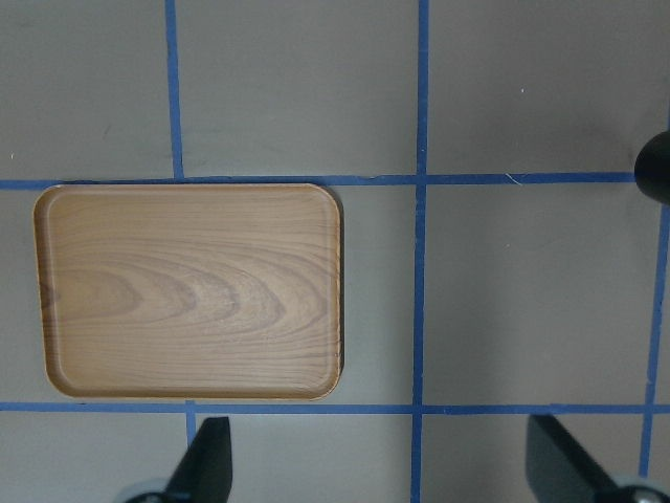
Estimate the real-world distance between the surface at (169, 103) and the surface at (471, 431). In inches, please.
Somewhere around 18.1 in.
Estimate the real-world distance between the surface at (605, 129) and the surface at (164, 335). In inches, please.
Somewhere around 19.3 in.
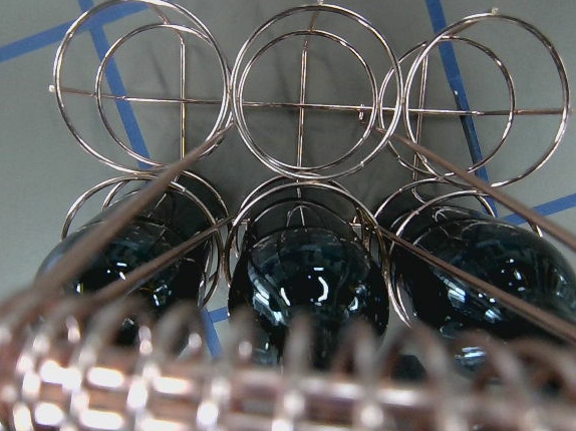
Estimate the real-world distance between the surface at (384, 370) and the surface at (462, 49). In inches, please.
Somewhere around 10.2 in.
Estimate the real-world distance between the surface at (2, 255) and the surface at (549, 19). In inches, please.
Somewhere around 17.6 in.
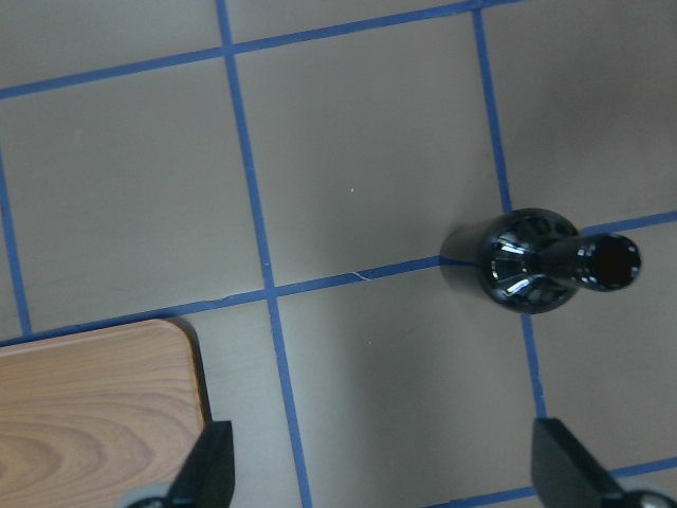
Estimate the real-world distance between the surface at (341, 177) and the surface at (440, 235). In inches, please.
Somewhere around 4.5 in.
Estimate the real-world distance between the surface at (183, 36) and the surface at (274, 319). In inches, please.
Somewhere around 11.5 in.
